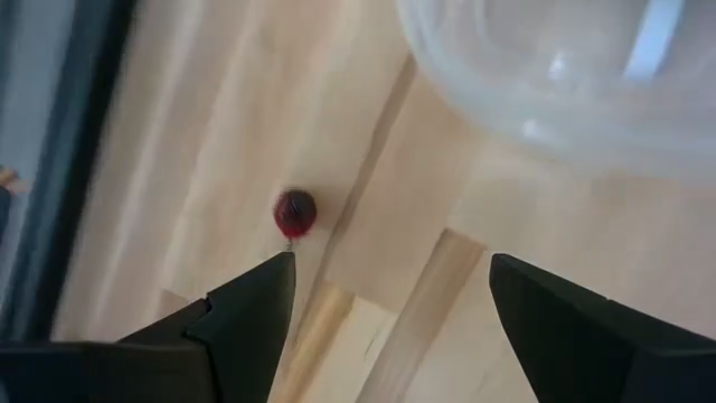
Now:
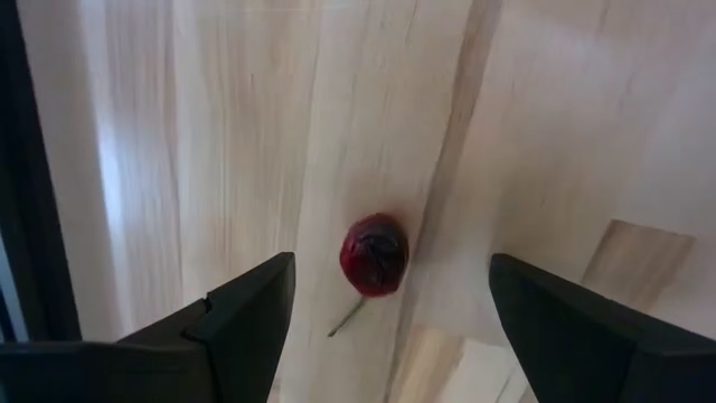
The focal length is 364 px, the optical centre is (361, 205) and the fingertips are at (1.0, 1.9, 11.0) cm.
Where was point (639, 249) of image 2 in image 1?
[457, 249]
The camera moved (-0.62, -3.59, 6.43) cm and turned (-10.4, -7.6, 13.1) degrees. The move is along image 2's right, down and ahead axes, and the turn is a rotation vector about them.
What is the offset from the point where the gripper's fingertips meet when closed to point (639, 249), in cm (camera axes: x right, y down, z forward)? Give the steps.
Match in image 1: (457, 249)
Lens distortion: small
Without the rotation = (457, 249) rotated by (10.4, 7.6, -13.1) degrees = (511, 154)
Disparity in x = 511 - 639 = -128 px
Pixels from centre = 511 - 361 = 150 px
Depth = (focal length * move right - pixels from centre * move ahead) / disparity = (364 * (-0.62) - 150 * 6.43) / (-128) = (-225.68 - 964.5) / (-128) = -1190.18 / (-128) = 9.3 cm
Right of the camera = (x - centre x) * depth / focal length = (639 - 361) * 9.3 / 364 = 7.1 cm
Down from the camera = (y - centre y) * depth / focal length = (249 - 205) * 9.3 / 364 = 1.1 cm
Offset = (right, down, depth) - fingertips = (7.1, 1.1, 9.3) - (1.0, 1.9, 11.0) = (6.1, -0.8, -1.7) cm
Would the fingertips close on that exact spot? no
